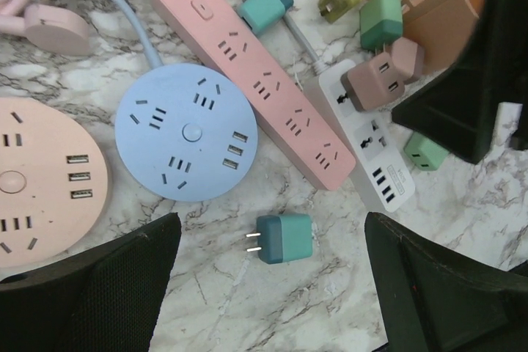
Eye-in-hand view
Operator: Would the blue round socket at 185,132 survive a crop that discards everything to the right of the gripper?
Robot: Yes.
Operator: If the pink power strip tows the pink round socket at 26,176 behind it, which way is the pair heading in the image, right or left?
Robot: Right.
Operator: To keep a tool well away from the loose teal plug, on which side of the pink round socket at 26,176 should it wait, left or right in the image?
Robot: Left.
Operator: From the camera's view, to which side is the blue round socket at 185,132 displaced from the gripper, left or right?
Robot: Left.
